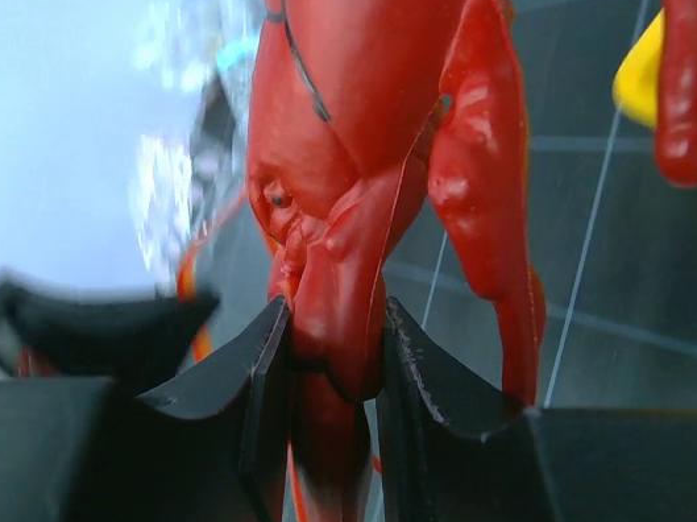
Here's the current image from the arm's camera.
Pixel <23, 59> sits 68.5 centimeters from the camera.
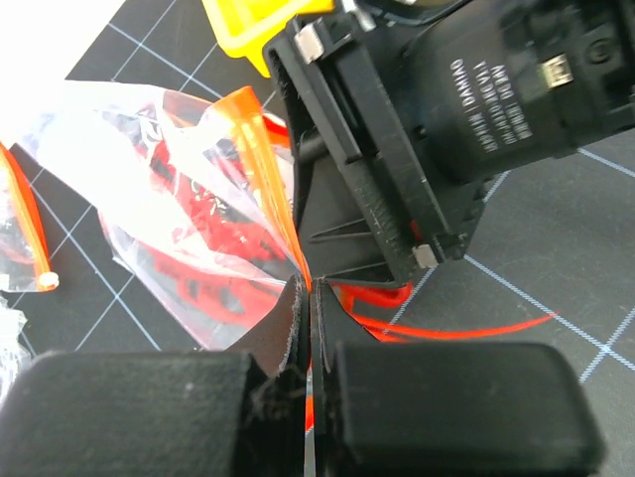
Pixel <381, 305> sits 27.9 centimeters from the camera.
